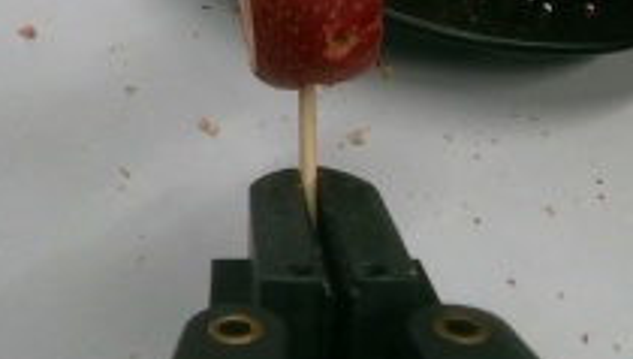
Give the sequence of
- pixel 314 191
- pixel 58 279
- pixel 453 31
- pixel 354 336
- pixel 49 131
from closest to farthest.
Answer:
pixel 354 336 < pixel 314 191 < pixel 58 279 < pixel 49 131 < pixel 453 31

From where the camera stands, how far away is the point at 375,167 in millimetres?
167

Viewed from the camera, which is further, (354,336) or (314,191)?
(314,191)

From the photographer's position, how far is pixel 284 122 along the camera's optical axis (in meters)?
0.168

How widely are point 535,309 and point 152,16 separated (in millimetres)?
123

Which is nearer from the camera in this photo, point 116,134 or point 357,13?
point 357,13

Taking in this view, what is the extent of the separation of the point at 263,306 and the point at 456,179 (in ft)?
0.340

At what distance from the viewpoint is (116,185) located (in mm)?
144

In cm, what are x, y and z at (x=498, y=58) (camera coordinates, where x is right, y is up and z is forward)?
(5.4, 3.6, 20.6)

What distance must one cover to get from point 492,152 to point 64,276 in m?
0.114

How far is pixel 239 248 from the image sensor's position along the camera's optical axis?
0.143 m

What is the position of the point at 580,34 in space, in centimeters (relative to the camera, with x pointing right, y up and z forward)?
(7.1, 3.9, 18.7)

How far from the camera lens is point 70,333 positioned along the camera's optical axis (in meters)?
0.121

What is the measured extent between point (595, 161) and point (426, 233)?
0.062 meters

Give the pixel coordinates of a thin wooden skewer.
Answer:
(302,134)

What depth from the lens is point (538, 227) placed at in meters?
0.169

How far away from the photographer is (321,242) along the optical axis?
3.68 inches

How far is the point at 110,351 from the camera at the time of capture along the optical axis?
12.1 centimetres
